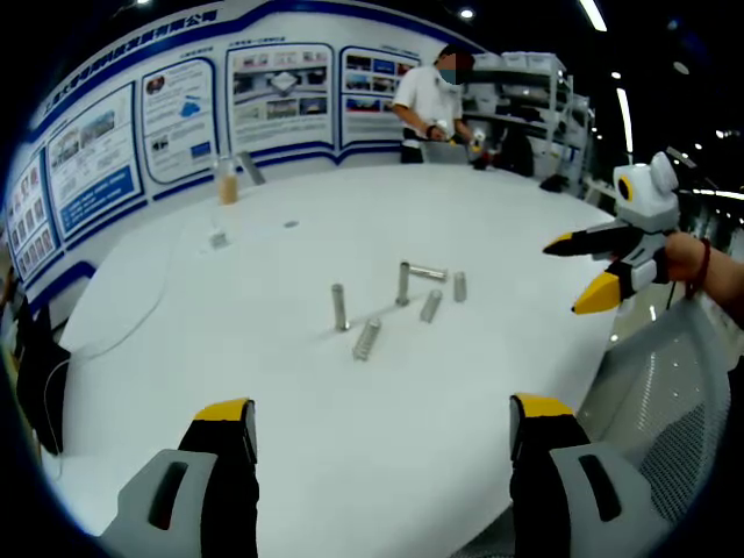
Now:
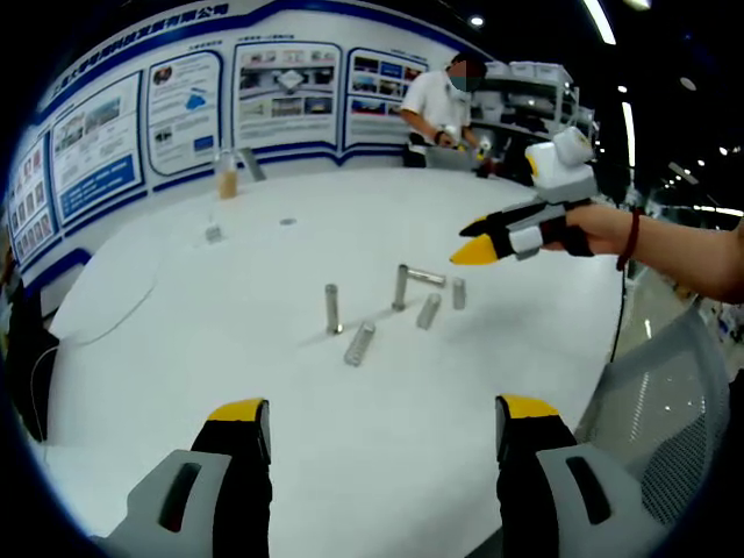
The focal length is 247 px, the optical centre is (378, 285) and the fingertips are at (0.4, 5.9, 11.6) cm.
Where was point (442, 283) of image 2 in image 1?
[443, 277]
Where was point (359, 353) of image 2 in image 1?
[366, 349]
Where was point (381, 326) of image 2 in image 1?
[387, 321]
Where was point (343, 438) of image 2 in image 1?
[353, 432]
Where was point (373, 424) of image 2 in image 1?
[383, 417]
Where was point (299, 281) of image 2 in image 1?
[304, 282]
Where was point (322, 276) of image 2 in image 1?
[326, 276]
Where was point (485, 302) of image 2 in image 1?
[484, 294]
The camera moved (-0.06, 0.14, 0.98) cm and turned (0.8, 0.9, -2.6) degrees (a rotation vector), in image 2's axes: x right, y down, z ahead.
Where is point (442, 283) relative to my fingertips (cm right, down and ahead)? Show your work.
Same point in image 1: (443, 277)
Lens distortion: small
Without the rotation = (443, 277) rotated by (-0.8, -0.9, 2.6) degrees = (439, 283)
Parallax in x = 439 - 442 = -3 px, too small to triangulate
Depth by eye ≈ 33.8 cm
Right of the camera ≈ 9.0 cm
Down from the camera ≈ -0.3 cm
From the fingertips = (right, down, depth) - fingertips = (9.0, -0.3, 33.8) - (0.4, 5.9, 11.6) = (8.6, -6.2, 22.2) cm
If I closed now, would that point be between the fingertips? no
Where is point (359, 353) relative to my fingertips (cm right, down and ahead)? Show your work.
Same point in image 1: (366, 349)
Lens distortion: small
Without the rotation = (366, 349) rotated by (-0.8, -0.9, 2.6) degrees = (359, 352)
Parallax in y = 352 - 353 = -1 px, too small to triangulate
Depth by eye ≈ 23.6 cm
Right of the camera ≈ -1.8 cm
Down from the camera ≈ 6.7 cm
From the fingertips = (right, down, depth) - fingertips = (-1.8, 6.7, 23.6) - (0.4, 5.9, 11.6) = (-2.2, 0.8, 12.0) cm
If I closed now, would that point be between the fingertips? no
